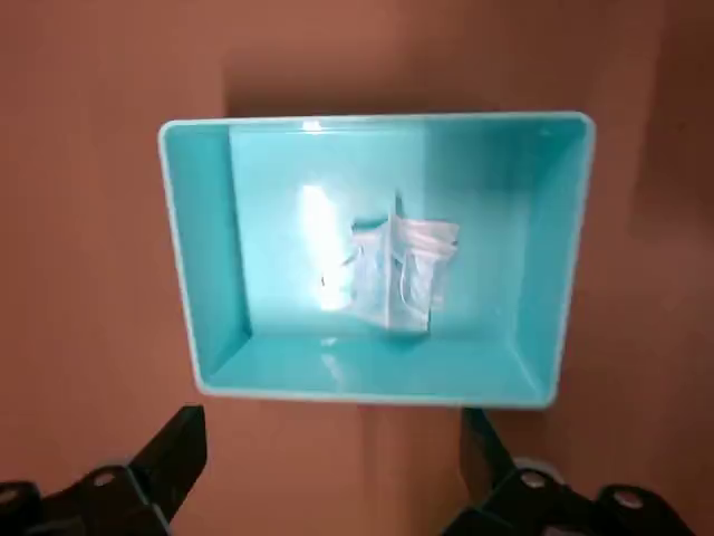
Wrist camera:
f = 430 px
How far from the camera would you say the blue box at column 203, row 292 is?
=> 40.5 centimetres
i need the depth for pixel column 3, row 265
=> 49.2 centimetres
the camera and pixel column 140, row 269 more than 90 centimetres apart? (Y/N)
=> N
